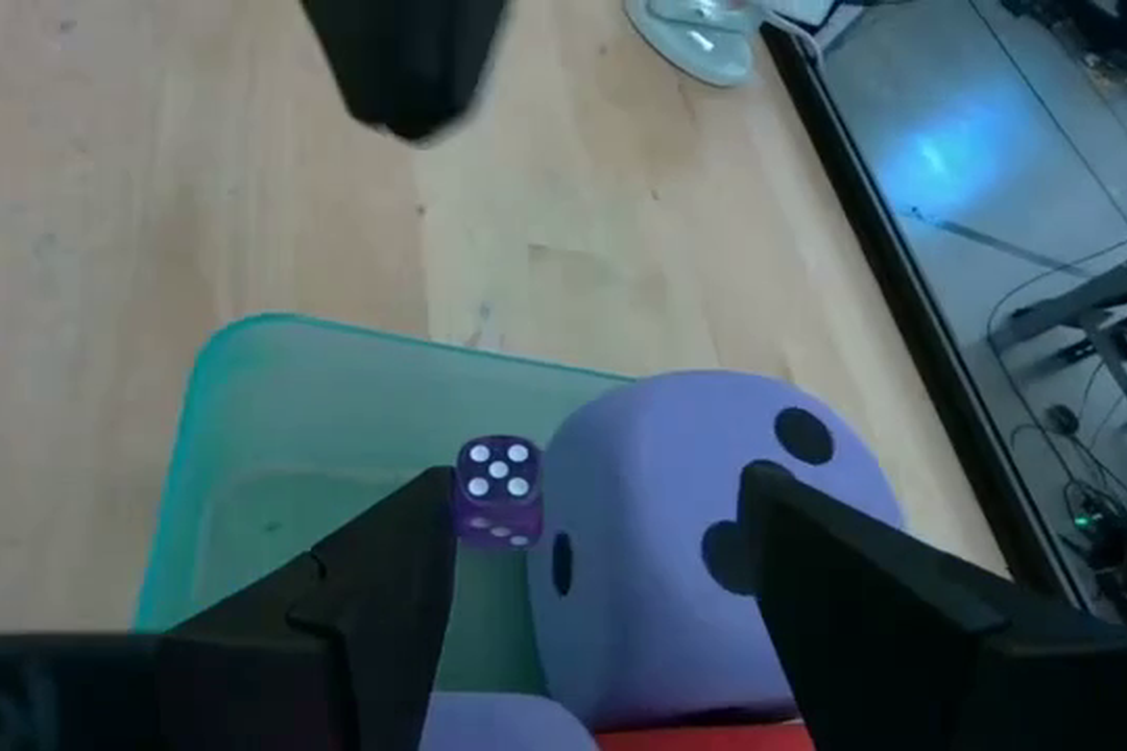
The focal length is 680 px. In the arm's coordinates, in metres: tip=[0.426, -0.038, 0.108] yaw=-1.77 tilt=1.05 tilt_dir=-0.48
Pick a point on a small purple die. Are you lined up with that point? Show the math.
Small purple die: pixel (497, 468)
Going straight down, the gripper lands at: (406, 637)
Gap right in the picture ≈ -0.018 m (measured in the arm's xy plane; from this camera angle, the point appears right of the landing spot)
Gap up in the picture ≈ -0.002 m
Picture right, in the arm's axes = (cos(yaw), sin(yaw)) = (cos(-1.77), sin(-1.77)) = (-0.198, -0.980)
Picture up, in the arm's axes = (-sin(yaw), cos(yaw)) = (0.980, -0.198)
Move = gap right · picture right + gap up · picture up = -0.018 · (-0.198, -0.980) + (-0.002) · (0.980, -0.198) = (0.002, 0.018) m
Goal = tip + move = (0.426, -0.038) + (0.002, 0.018) = (0.428, -0.020) m
Distance to move = √(0.002² + 0.018²) = 0.018 m
Lined up (within 0.02 m)? 0.018 < 0.02, so yes
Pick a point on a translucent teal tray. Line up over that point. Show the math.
Translucent teal tray: pixel (330, 405)
Going straight down, the gripper lands at: (406, 637)
Gap right in the picture ≈ -0.033 m
Gap up in the picture ≈ 0.062 m
Picture right, in the arm's axes = (cos(yaw), sin(yaw)) = (cos(-1.77), sin(-1.77)) = (-0.198, -0.980)
Picture up, in the arm's axes = (-sin(yaw), cos(yaw)) = (0.980, -0.198)
Move = gap right · picture right + gap up · picture up = -0.033 · (-0.198, -0.980) + 0.062 · (0.980, -0.198) = (0.067, 0.020) m
Goal = tip + move = (0.426, -0.038) + (0.067, 0.020) = (0.493, -0.018) m
Distance to move = √(0.067² + 0.020²) = 0.070 m
Lined up to begin with (within 0.02 m)? 0.070 ≥ 0.02, so no
